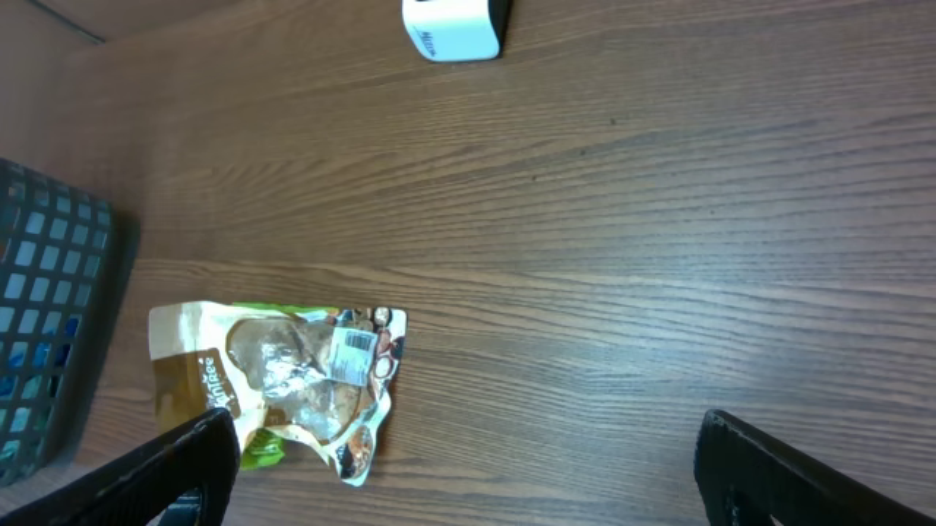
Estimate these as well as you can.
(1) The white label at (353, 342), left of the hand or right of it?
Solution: left
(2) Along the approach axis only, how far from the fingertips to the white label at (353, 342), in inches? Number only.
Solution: 11.8
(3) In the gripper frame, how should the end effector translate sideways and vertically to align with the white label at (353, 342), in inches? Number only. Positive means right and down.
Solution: -4.1, 7.2
